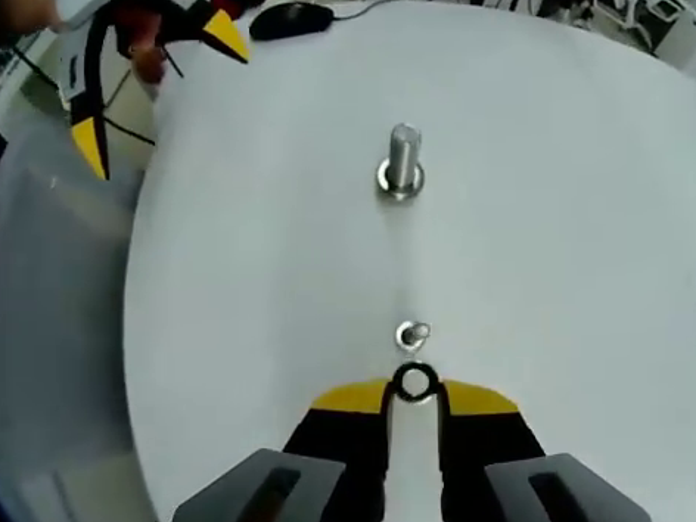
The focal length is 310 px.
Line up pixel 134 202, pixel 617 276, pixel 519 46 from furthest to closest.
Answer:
pixel 519 46
pixel 134 202
pixel 617 276

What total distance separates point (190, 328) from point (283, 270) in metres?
0.089

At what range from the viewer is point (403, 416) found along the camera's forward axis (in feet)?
0.615

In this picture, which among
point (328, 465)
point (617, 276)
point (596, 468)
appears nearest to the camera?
point (328, 465)

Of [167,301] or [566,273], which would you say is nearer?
[566,273]

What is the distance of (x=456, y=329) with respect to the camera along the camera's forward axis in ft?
0.661

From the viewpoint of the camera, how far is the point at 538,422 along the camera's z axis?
17.3 centimetres

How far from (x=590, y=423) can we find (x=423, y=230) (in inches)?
8.21

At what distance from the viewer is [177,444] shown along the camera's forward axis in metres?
0.192

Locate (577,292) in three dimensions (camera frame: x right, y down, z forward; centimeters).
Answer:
(17.8, 2.8, 19.8)

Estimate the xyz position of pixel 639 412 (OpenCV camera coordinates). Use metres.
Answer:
(0.242, 0.140, 0.157)

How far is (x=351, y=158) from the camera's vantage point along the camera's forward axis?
0.817ft

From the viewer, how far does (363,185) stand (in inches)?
9.46

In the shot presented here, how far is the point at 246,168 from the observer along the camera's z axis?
10.07 inches

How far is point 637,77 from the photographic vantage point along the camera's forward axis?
0.271m

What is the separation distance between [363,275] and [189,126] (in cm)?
24.7

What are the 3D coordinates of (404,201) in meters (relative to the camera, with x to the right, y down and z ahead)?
(0.043, -0.046, 0.233)

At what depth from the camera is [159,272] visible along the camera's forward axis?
235 mm

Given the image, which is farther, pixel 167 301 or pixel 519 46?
pixel 519 46

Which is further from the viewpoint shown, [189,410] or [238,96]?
[238,96]

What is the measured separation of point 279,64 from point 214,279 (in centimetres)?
24.4

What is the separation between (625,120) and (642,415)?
1.144ft

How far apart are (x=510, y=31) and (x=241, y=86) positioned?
0.359 metres
